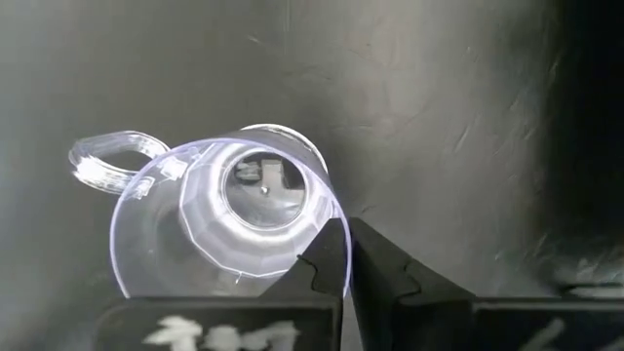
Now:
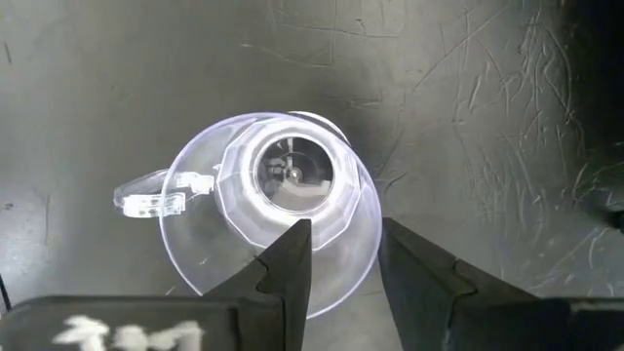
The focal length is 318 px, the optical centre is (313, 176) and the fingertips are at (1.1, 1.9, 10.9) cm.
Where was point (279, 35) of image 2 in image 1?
[288, 38]
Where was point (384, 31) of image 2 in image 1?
[392, 61]
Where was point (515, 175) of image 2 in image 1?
[486, 228]
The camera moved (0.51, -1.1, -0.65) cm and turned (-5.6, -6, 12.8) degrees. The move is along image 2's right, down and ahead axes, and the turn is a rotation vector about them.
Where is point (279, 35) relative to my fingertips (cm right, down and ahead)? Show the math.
In image 1: (288, 38)
Lens distortion: small
Corrected for the turn = (288, 38) rotated by (5.6, 6, -12.8) degrees = (286, 7)
Shift in y = 7 - 35 = -28 px
Pixels from centre = 7 - 176 = -169 px
Depth = (focal length * move down - pixels from centre * move ahead) / shift = (318 * (-1.1) - (-169) * (-0.65)) / (-28) = (-349.8 - 109.85) / (-28) = -459.65 / (-28) = 16.4 cm
Right of the camera = (x - centre x) * depth / focal length = (279 - 313) * 16.4 / 318 = -1.8 cm
Down from the camera = (y - centre y) * depth / focal length = (35 - 176) * 16.4 / 318 = -7.3 cm
Offset = (right, down, depth) - fingertips = (-1.8, -7.3, 16.4) - (1.1, 1.9, 10.9) = (-2.9, -9.2, 5.5) cm
Would closing now pinch that exact spot? no
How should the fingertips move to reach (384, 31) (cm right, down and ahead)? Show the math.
In image 1: (392, 61)
Lens distortion: small
Corrected for the turn = (392, 61) rotated by (5.6, 6, -12.8) degrees = (399, 1)
Shift in y = 1 - 31 = -30 px
Pixels from centre = 1 - 176 = -175 px
Depth = (focal length * move down - pixels from centre * move ahead) / shift = (318 * (-1.1) - (-175) * (-0.65)) / (-30) = (-349.8 - 113.75) / (-30) = -463.55 / (-30) = 15.5 cm
Right of the camera = (x - centre x) * depth / focal length = (384 - 313) * 15.5 / 318 = 3.5 cm
Down from the camera = (y - centre y) * depth / focal length = (31 - 176) * 15.5 / 318 = -7.1 cm
Offset = (right, down, depth) - fingertips = (3.5, -7.1, 15.5) - (1.1, 1.9, 10.9) = (2.4, -9.0, 4.6) cm
Would closing now pinch that exact spot? no
